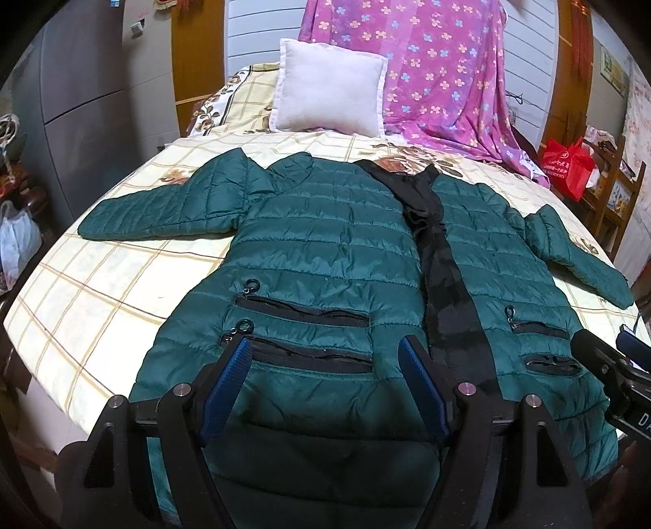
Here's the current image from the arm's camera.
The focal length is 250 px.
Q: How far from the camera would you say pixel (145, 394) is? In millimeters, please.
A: 125
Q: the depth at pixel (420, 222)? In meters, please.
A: 0.302
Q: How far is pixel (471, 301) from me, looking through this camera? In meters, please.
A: 0.209
